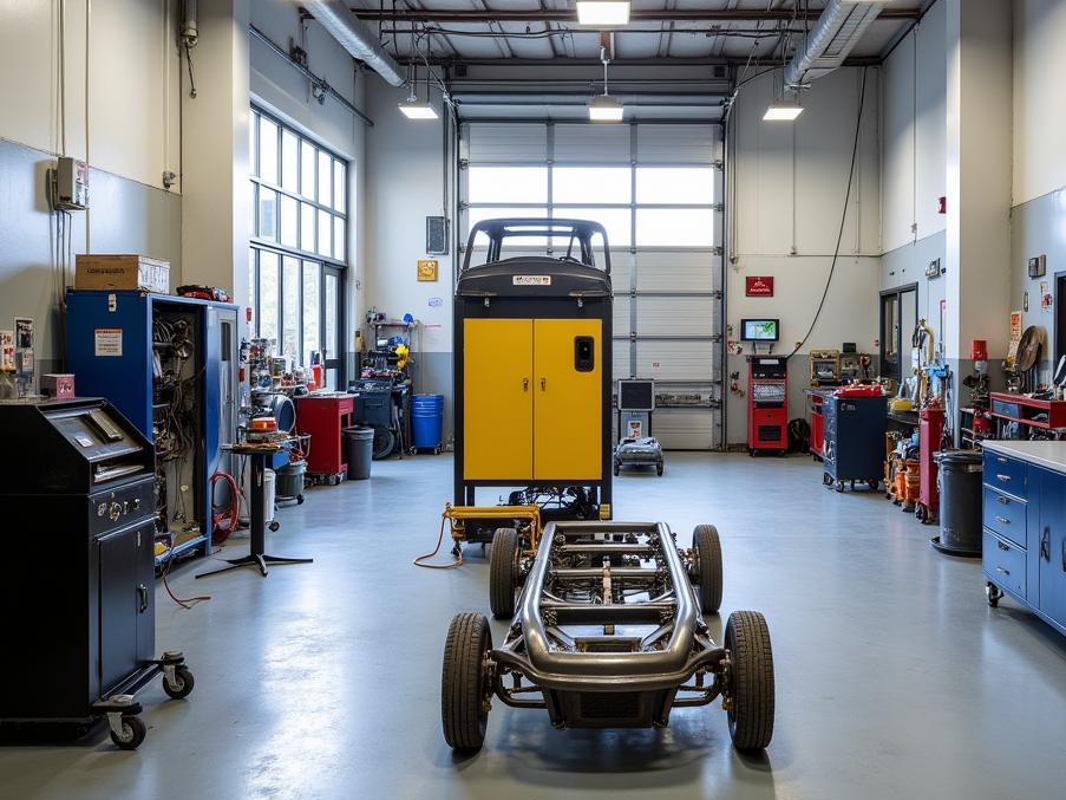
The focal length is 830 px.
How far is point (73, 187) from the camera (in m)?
5.227
